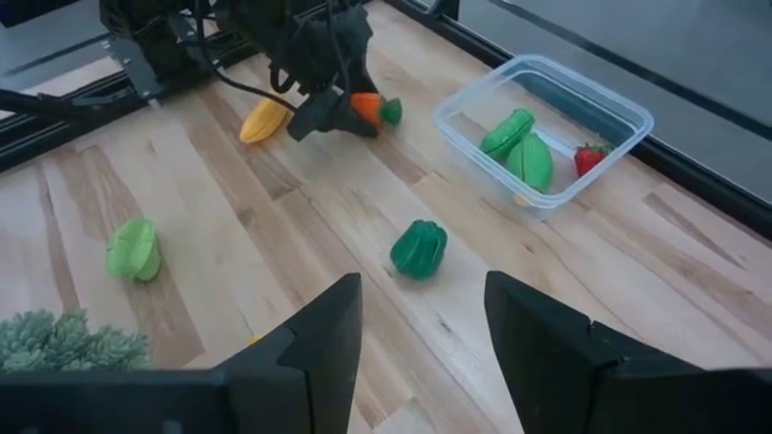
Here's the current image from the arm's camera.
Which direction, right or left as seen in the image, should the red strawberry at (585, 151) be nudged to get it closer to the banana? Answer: Left
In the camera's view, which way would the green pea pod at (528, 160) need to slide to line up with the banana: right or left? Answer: Left
